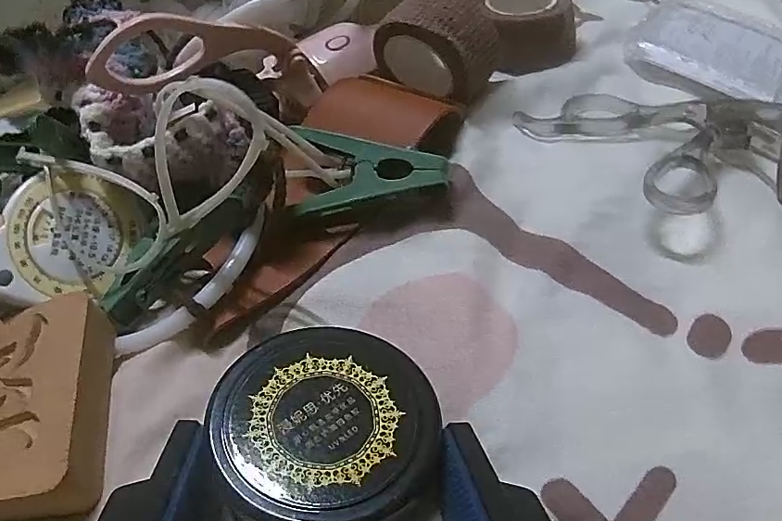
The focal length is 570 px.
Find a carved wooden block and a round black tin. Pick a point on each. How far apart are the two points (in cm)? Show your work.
Carved wooden block: at (11, 413), depth ≈ 13.3 cm
Round black tin: at (326, 423), depth ≈ 10.9 cm
Gap in the image plane ≈ 8.4 cm
Depth gap = 13.3 − 10.9 = 2.4 cm
Total distance = √(gap in the image plane² + depth gap²) = √(8.4² + 2.4²) = 8.7 cm
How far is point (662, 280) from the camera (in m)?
0.13
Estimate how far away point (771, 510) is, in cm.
8.5
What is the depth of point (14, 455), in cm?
12.5
